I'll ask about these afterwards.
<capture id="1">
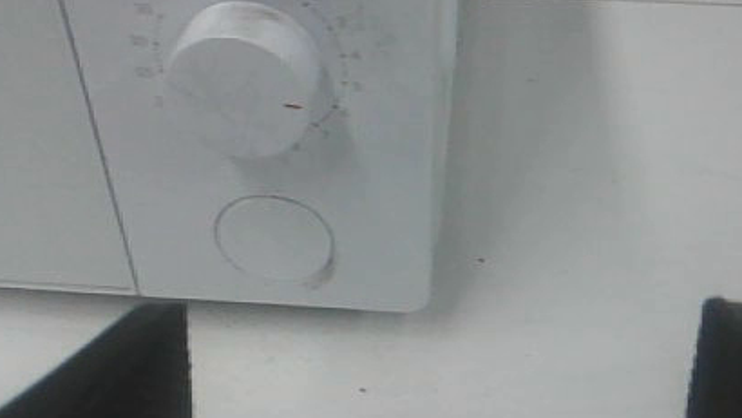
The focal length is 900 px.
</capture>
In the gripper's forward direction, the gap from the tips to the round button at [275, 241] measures 142mm.
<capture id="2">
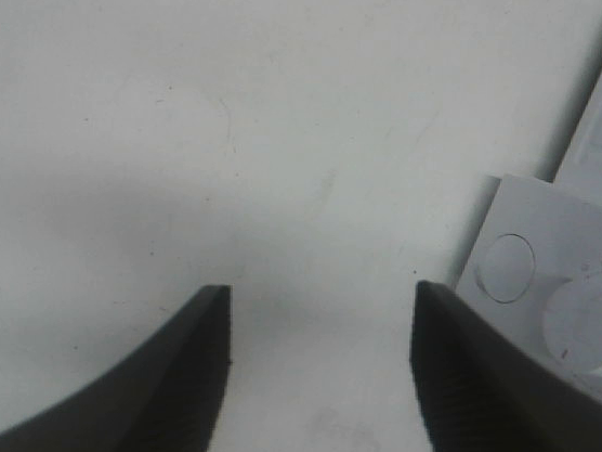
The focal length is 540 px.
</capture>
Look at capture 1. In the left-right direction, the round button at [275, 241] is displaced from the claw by 46mm to the left.
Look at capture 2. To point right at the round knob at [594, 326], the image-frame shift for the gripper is down.
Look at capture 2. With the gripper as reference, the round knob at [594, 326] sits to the right.
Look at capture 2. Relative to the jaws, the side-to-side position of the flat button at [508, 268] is 101mm to the right.
